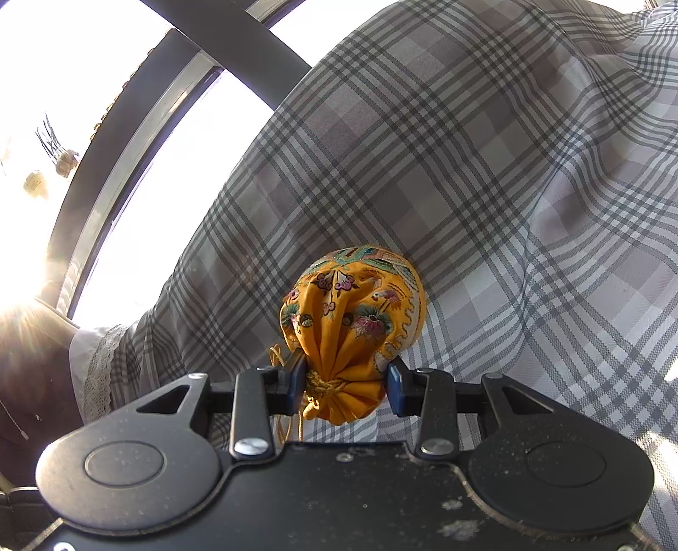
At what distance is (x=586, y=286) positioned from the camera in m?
0.150

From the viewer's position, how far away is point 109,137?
33.5 cm

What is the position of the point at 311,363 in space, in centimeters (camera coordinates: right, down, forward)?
(-1.5, 3.4, 12.5)

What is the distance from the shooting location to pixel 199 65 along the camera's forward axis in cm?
38.2

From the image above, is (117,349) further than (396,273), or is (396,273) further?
(117,349)

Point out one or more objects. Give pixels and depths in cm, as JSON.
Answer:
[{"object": "orange embroidered drawstring pouch", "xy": [356, 314], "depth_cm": 12.6}]

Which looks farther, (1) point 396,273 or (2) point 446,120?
(2) point 446,120

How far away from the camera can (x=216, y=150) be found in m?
0.434

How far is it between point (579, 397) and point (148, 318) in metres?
0.437

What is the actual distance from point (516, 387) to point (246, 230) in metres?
0.258

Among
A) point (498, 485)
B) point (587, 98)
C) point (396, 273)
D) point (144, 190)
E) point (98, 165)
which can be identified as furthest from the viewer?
point (144, 190)

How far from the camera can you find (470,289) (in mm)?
231

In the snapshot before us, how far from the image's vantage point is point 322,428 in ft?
0.804

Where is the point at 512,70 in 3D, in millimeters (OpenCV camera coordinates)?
(139, -178, 199)

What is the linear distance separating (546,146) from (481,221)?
91mm

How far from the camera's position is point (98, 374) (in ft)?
1.114

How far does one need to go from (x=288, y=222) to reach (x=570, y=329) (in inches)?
8.76

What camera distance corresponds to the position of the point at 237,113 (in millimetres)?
412
